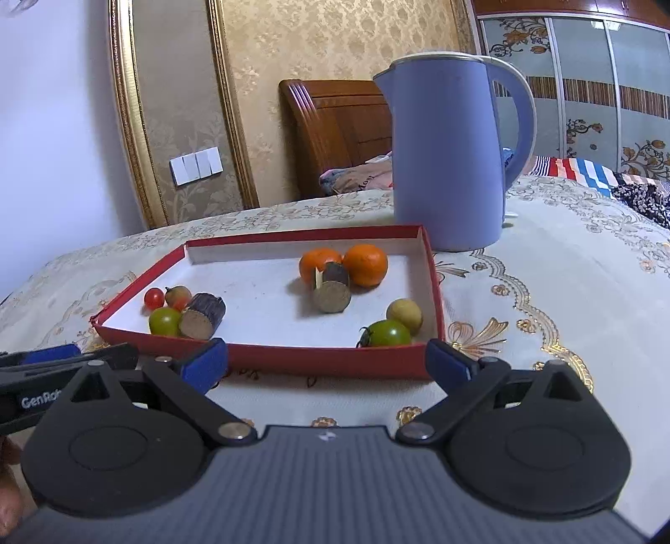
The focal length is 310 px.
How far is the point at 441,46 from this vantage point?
1895 millimetres

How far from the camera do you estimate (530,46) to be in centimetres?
216.3

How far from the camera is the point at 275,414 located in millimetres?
188

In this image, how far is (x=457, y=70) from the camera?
10.76 inches

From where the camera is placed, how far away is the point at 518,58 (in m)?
2.346

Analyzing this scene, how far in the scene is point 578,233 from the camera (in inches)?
13.19

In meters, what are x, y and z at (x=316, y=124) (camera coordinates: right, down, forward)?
(-0.038, -0.566, 1.173)

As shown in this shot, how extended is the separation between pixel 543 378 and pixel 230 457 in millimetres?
81

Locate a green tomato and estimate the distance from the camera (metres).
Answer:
(387, 333), 0.198 metres

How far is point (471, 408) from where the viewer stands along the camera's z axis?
6.3cm

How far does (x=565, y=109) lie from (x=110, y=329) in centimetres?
376.8

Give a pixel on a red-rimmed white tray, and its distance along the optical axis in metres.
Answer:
[327,362], 0.196 metres

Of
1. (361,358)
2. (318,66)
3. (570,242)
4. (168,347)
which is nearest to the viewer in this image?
(361,358)

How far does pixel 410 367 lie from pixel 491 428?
139 mm

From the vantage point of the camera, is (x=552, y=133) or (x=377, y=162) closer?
(x=377, y=162)

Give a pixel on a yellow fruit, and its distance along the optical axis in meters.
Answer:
(404, 314), 0.226 meters

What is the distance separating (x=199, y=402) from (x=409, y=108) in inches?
13.93

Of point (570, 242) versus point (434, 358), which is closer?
point (434, 358)

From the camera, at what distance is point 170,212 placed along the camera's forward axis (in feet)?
3.033

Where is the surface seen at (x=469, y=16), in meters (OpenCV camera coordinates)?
(1.393, -2.417, 2.066)

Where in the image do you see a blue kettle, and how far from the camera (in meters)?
(450, 159), 0.317 meters
